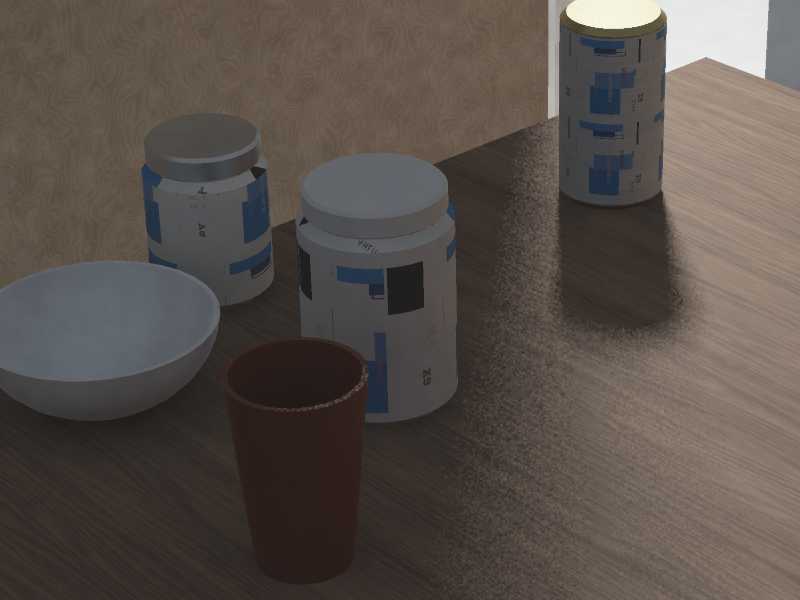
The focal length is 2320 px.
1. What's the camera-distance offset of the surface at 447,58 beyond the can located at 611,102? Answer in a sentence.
From the camera, the surface at 447,58 is more distant than the can located at 611,102 by 0.33 metres.
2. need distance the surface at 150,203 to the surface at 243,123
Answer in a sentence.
The real-world distance between the surface at 150,203 and the surface at 243,123 is approximately 0.07 metres.
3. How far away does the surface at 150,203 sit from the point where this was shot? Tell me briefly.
The camera depth at the surface at 150,203 is 1.34 metres.
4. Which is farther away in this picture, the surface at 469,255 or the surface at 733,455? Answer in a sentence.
Comparing the surface at 469,255 with the surface at 733,455, the object at greater depth is the surface at 469,255.
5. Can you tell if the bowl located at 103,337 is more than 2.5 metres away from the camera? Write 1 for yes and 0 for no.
0
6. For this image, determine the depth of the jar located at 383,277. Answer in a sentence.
The distance from the camera to the jar located at 383,277 is 1.19 metres.
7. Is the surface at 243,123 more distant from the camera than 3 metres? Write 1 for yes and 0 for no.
0
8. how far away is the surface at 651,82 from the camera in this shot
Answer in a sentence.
The range from the camera to the surface at 651,82 is 1.43 metres.
